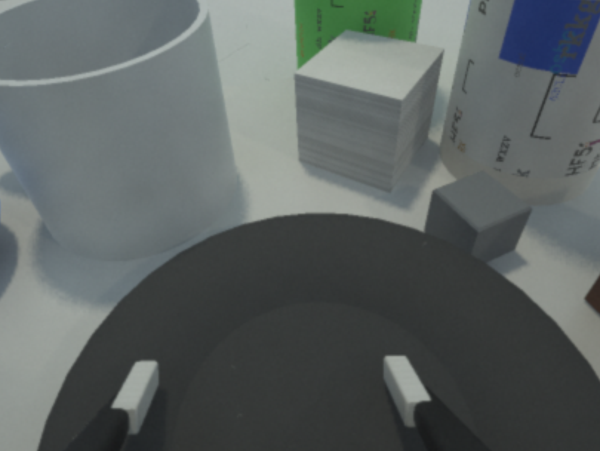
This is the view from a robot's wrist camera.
nearer item, the cube at column 477, row 215 vs the mug at column 110, row 128	the mug
the plate at column 311, row 374 to the mug at column 110, row 128 straight line	0.098 m
viewer distance to the plate at column 311, row 374	0.141 m
the point at column 482, row 160 distance to camera	0.187 m
the point at column 62, row 233 z distance from camera	0.172 m
distance from camera to the point at column 305, row 263	0.162 m
